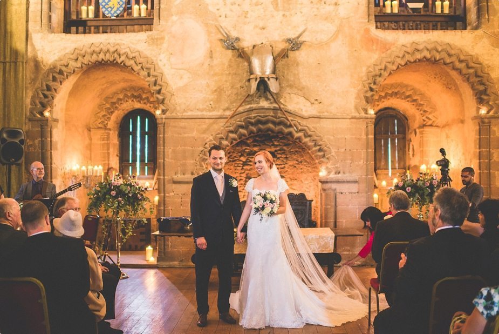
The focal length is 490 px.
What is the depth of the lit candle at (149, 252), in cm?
921.9
